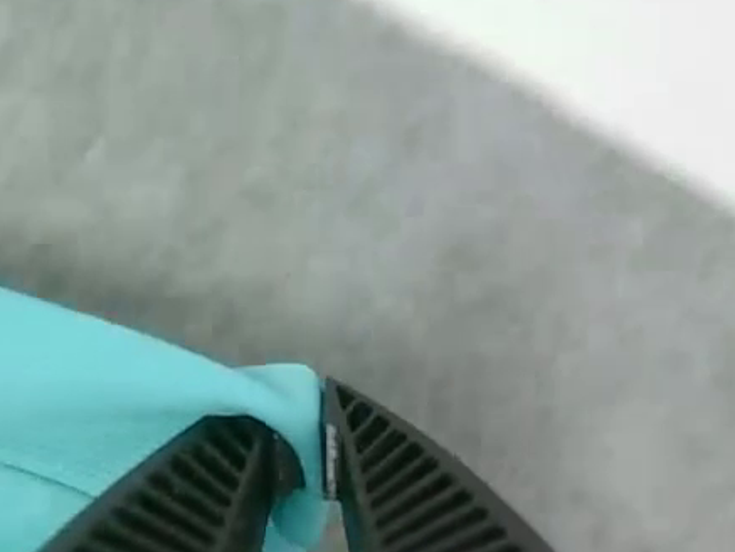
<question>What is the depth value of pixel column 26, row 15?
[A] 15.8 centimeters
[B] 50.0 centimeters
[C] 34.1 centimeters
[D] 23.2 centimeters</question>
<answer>[D] 23.2 centimeters</answer>
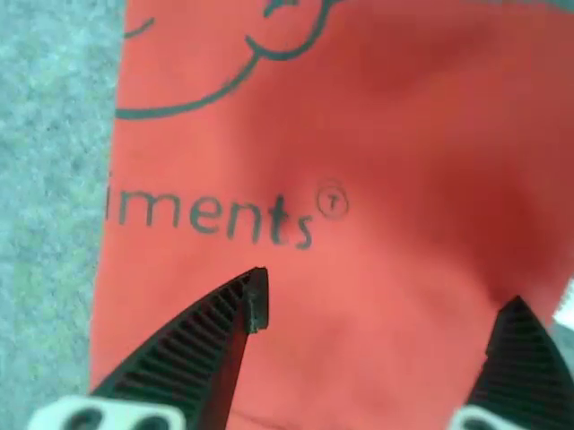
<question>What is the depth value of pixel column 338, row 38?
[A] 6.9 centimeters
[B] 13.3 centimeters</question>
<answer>[B] 13.3 centimeters</answer>
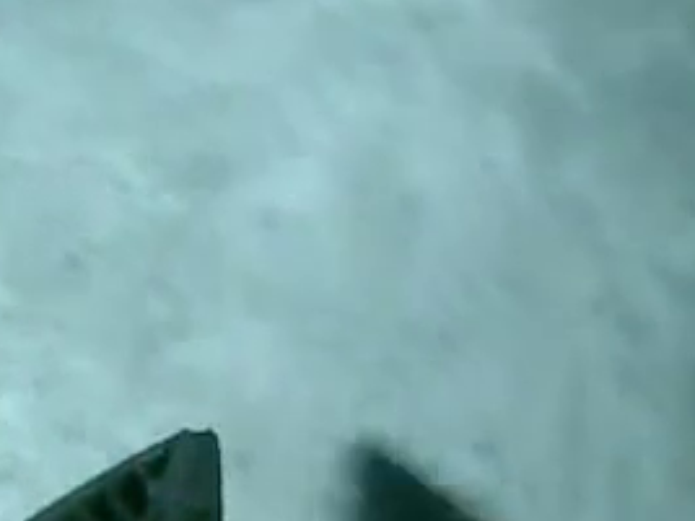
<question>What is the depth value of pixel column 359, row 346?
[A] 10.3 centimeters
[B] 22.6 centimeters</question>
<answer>[B] 22.6 centimeters</answer>
